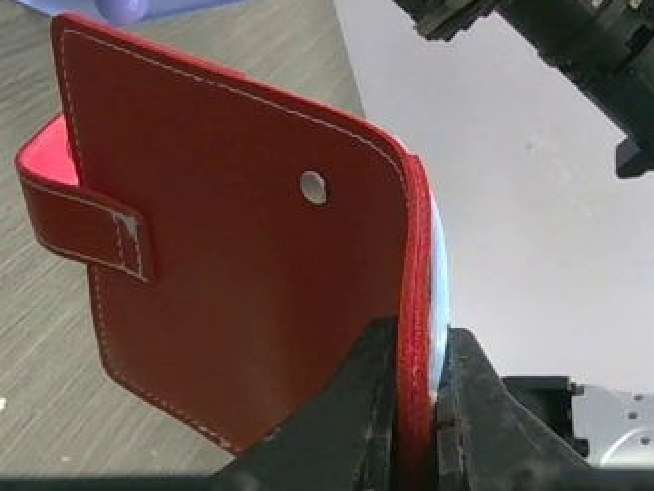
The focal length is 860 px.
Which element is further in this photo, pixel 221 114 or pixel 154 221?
pixel 154 221

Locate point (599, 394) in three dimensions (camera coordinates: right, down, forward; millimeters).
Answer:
(177, 97, 541)

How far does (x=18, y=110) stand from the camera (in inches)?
12.84

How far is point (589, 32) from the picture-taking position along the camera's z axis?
33.9 cm

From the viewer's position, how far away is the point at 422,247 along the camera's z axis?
12.2 centimetres

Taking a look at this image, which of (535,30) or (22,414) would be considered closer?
(22,414)

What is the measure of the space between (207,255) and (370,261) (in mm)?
44

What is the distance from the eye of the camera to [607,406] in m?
0.530

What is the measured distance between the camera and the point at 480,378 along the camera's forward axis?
10.9cm

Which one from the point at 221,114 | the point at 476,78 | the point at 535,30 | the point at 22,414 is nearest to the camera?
the point at 221,114

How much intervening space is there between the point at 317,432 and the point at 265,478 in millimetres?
13

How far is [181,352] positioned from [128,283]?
0.80 inches

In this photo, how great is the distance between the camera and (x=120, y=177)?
189mm

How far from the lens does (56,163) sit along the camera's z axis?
7.99 inches

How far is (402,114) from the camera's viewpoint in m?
0.770

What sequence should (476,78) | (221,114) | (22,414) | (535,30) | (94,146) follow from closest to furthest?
(221,114), (94,146), (22,414), (535,30), (476,78)

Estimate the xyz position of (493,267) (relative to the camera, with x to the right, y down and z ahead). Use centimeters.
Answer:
(16.3, 2.1, 82.2)

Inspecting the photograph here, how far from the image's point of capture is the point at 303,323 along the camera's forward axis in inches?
7.01

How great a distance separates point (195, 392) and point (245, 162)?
0.069 meters

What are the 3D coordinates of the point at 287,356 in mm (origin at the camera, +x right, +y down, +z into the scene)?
(-8, 24, 186)

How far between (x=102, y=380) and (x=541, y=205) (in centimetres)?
53.0

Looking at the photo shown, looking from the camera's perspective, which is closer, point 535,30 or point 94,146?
point 94,146

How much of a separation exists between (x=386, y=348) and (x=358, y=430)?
0.032m
